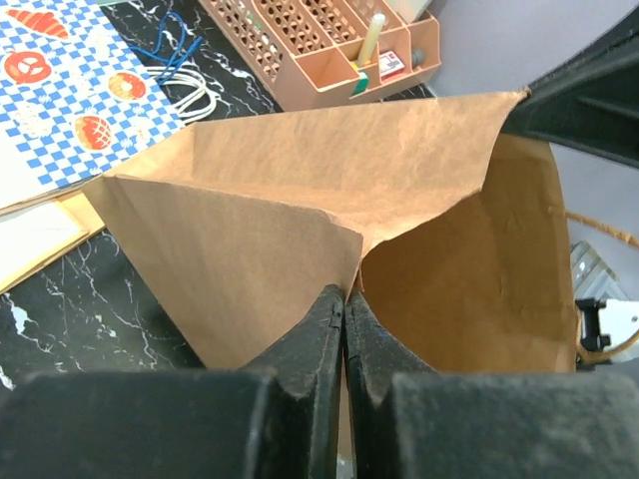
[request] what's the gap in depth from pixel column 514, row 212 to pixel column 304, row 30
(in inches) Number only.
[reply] 17.4
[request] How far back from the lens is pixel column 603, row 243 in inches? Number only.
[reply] 29.4
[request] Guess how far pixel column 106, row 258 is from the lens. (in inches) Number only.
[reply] 19.4
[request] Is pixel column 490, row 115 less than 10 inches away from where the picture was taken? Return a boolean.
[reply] true
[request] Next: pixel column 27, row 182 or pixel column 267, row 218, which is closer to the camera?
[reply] pixel column 267, row 218
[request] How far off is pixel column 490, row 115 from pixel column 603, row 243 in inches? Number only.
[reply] 27.8
